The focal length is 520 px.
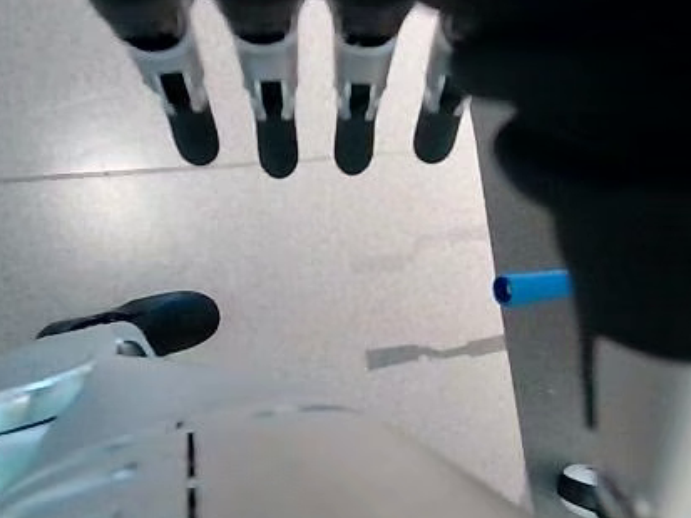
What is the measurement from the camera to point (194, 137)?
0.628 feet

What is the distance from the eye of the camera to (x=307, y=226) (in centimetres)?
70.2

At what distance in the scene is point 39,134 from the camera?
59.0 centimetres

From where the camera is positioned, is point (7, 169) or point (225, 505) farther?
point (7, 169)

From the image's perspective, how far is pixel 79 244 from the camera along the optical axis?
0.587 metres

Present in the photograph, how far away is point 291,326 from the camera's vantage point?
2.199 feet

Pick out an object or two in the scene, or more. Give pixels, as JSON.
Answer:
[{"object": "blue grip", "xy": [529, 286]}]

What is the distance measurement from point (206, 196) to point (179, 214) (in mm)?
40

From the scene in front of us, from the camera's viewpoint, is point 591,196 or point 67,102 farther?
point 67,102

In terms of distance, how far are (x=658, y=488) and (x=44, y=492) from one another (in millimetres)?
104

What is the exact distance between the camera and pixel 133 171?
62.1 centimetres

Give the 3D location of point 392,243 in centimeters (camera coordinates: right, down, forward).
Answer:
(6.6, -2.1, 76.1)

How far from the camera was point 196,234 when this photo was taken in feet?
2.095

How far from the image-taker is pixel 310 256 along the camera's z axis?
698mm

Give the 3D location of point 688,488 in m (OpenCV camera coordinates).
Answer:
(0.052, 0.035, 0.076)

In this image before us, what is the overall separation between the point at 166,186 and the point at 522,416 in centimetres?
65.3

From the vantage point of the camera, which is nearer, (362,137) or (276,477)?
(276,477)
